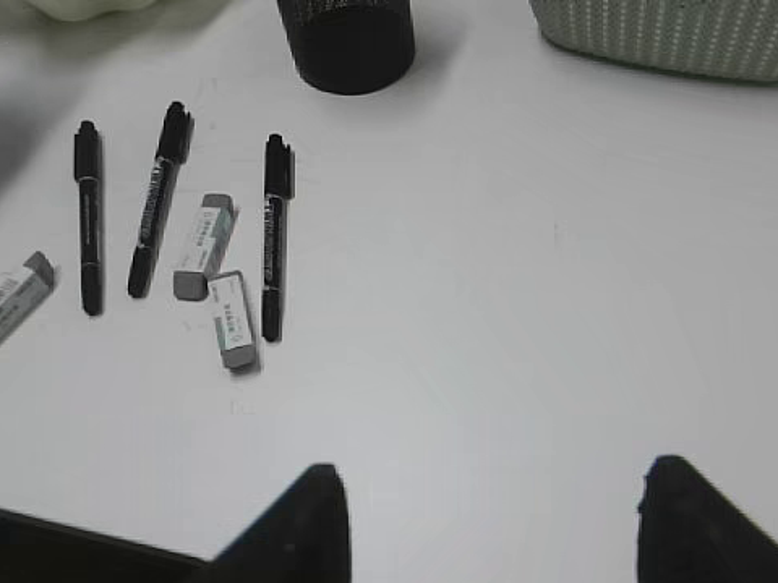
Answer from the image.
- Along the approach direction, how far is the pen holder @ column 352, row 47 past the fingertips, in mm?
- 394 mm
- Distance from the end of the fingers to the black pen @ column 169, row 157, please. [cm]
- 39.8 cm
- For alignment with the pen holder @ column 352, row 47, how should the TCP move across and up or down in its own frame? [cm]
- 7.6 cm left; 4.6 cm up
